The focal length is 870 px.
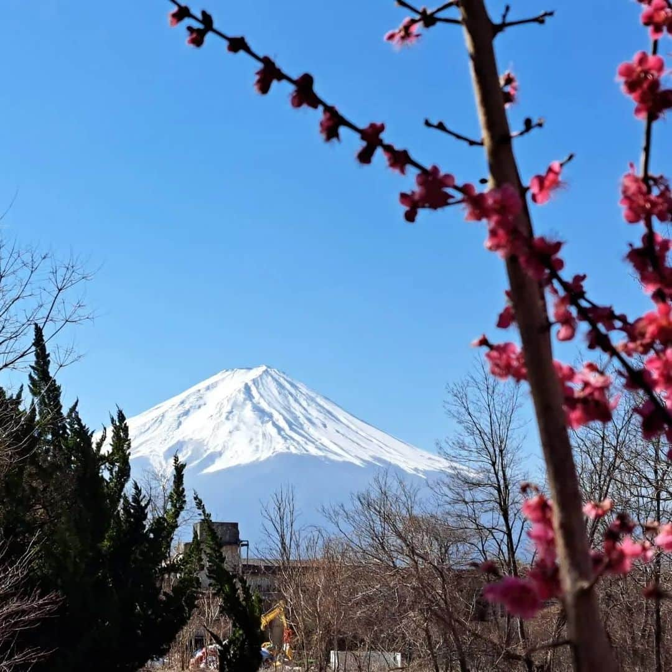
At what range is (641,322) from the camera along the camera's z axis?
150 cm

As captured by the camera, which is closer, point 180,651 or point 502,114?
point 502,114

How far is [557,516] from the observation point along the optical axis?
4.40 feet

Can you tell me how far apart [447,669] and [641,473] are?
17.2 feet

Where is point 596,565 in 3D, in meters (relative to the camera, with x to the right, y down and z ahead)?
(0.42, 0.37, 1.41)

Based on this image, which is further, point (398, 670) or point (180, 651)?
point (180, 651)

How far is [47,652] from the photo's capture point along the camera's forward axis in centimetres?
1274

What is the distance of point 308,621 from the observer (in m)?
19.1

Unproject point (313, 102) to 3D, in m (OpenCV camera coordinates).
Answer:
(-0.05, -0.49, 1.83)

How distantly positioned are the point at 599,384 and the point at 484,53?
2.09 feet

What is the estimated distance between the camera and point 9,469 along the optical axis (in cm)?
1533

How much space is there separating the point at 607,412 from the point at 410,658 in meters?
18.6

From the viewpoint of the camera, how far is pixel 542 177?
1602mm

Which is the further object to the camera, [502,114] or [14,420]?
[14,420]

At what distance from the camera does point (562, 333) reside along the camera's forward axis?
1633 mm

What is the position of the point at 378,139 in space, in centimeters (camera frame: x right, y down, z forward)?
(9, -41, 183)

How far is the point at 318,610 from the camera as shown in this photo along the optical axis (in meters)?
18.5

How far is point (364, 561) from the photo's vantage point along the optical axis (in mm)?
18625

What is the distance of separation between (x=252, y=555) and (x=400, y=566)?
46237mm

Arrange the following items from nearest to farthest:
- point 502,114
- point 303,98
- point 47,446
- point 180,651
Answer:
point 502,114 < point 303,98 < point 47,446 < point 180,651

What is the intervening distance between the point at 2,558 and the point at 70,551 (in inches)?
44.6

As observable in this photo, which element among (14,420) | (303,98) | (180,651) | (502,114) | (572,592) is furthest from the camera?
(180,651)

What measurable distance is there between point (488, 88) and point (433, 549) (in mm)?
17741
